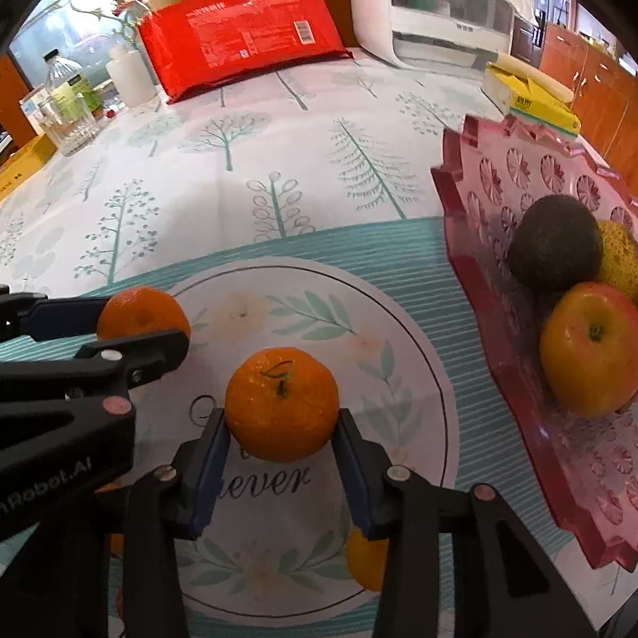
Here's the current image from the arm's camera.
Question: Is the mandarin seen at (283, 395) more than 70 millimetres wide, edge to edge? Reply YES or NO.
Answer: NO

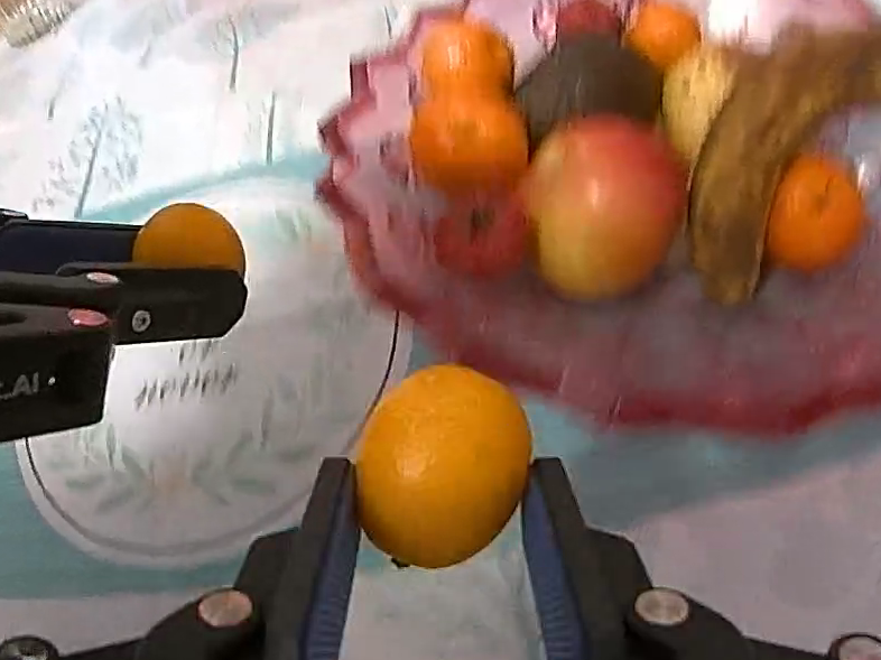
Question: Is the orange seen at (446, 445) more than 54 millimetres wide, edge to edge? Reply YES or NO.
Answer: NO

